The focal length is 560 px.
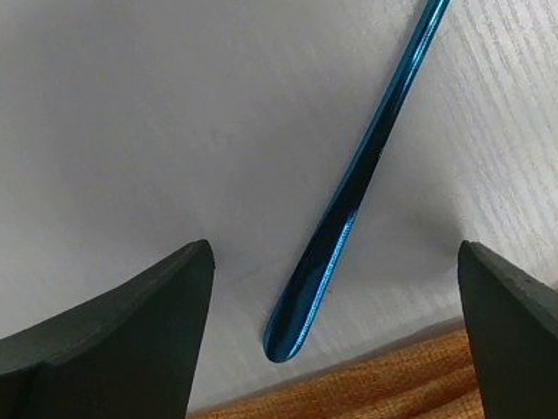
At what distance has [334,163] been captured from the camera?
0.143m

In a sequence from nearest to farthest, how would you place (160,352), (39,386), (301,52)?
(39,386)
(160,352)
(301,52)

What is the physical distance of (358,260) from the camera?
0.153m

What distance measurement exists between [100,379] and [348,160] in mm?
81

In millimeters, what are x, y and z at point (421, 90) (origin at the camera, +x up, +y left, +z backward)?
(29, -35, -135)

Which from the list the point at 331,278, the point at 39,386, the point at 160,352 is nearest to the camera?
the point at 39,386

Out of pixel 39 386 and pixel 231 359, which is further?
pixel 231 359

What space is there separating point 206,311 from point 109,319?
53 millimetres

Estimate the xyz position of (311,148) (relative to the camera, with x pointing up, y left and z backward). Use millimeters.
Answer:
(16, -8, -142)

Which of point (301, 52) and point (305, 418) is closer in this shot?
point (301, 52)

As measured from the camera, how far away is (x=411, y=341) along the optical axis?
162 mm

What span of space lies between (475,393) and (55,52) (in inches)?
5.45

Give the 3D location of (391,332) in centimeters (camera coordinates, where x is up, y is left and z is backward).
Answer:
(-3.6, -3.3, -16.1)

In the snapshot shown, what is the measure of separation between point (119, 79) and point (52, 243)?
5.0cm

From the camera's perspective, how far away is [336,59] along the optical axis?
13.3 centimetres

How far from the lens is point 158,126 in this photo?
14.3 centimetres

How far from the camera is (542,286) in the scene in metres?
0.104

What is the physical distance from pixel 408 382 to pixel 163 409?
0.076 metres

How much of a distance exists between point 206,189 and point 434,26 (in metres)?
0.070

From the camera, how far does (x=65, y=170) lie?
5.87 inches

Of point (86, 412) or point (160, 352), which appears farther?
point (160, 352)

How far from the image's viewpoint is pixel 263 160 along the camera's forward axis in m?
0.144

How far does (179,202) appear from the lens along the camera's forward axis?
0.492 ft
